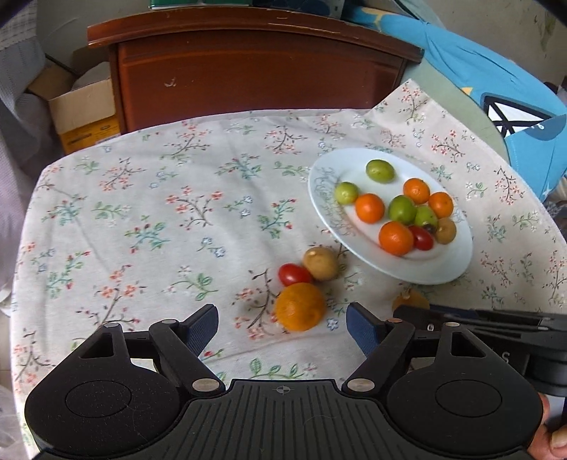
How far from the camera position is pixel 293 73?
1.033 ft

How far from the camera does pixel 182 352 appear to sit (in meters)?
0.08

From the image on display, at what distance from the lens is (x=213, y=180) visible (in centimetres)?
26.1

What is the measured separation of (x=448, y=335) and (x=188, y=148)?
1.034 feet

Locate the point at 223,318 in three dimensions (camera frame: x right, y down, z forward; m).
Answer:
(-0.044, 0.053, 0.181)

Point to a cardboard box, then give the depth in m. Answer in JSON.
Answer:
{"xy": [85, 117], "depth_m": 0.314}

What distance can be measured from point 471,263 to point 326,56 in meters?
0.34

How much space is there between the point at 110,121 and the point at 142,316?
0.40 metres

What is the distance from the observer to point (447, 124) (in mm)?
327

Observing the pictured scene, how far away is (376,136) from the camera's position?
38.4 cm

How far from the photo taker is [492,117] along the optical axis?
0.856 ft

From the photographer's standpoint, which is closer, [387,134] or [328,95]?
[328,95]

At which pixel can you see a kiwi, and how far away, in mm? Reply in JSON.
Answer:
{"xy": [321, 263], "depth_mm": 196}

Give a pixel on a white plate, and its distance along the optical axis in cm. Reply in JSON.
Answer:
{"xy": [450, 261], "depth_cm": 23.5}

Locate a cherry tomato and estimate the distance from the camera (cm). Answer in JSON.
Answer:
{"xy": [295, 274], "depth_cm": 19.4}

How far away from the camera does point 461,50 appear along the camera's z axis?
0.849ft

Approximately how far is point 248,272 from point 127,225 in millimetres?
124

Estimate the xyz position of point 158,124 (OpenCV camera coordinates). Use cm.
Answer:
(-16.7, -15.9, 29.6)

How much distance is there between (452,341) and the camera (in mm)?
76

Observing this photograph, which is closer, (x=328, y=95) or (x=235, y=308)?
(x=235, y=308)

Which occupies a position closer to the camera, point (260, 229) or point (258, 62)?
point (260, 229)

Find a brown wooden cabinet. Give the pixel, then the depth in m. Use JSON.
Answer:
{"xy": [254, 67], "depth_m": 0.287}
